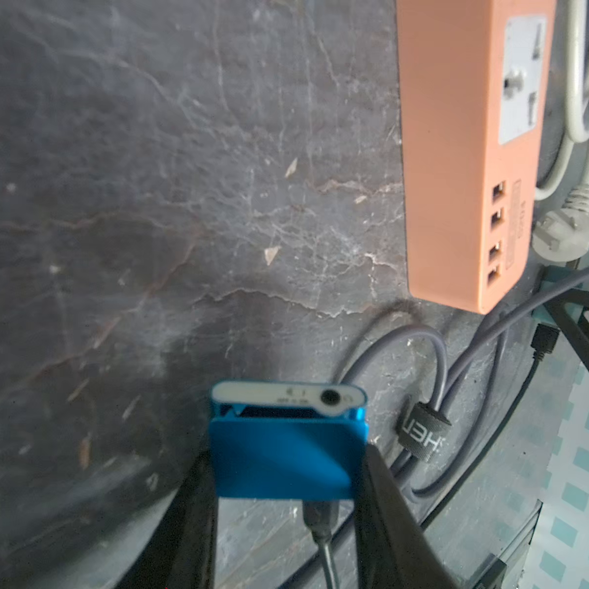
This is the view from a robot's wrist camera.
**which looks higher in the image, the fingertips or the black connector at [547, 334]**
the black connector at [547, 334]

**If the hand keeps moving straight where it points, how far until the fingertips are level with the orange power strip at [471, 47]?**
2.2 inches

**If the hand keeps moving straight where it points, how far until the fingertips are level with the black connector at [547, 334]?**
6.6 inches

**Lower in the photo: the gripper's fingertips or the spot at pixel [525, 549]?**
the spot at pixel [525, 549]

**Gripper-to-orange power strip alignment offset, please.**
right by 2.2 inches, up by 4.1 inches

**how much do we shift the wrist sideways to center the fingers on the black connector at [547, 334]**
right by 8.8 inches

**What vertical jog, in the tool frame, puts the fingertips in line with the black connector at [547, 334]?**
down by 2.8 inches

